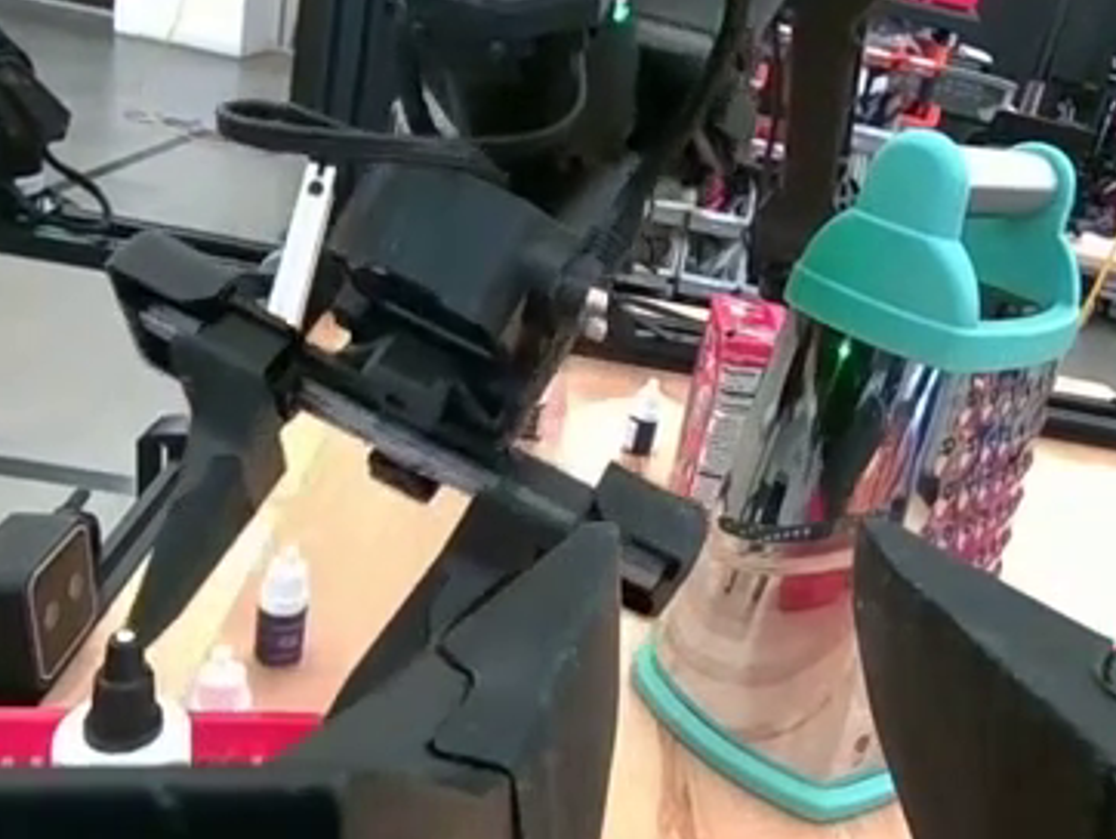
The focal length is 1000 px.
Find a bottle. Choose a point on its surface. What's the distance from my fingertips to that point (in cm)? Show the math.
Where the fingertips would meet: at (732, 559), depth ≈ 10.9 cm
Bottle: at (285, 584), depth ≈ 37.7 cm
Ahead = object depth - fingertip depth = 37.7 - 10.9 = 26.8 cm
Right of the fingertips ≈ -14.3 cm
Down from the fingertips ≈ 5.6 cm
Total distance = √(ahead² + right² + down²) = √(26.8² + (-14.3)² + 5.6²) = 30.9 cm
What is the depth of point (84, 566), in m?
0.367
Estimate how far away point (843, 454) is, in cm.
35.6
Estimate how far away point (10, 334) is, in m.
2.495
